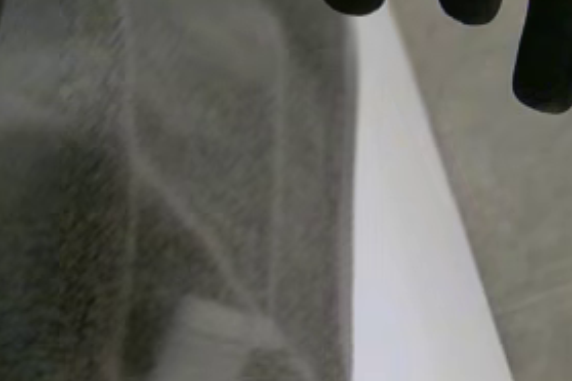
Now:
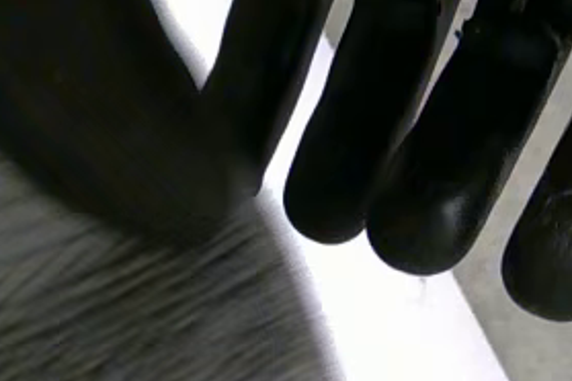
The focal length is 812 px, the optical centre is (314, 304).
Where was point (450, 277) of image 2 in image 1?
out of view
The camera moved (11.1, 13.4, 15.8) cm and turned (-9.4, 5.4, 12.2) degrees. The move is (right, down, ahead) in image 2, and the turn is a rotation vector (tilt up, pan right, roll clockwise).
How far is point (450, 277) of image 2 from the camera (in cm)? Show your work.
Same point in image 1: out of view, so can't triangulate
Depth: about 50.8 cm
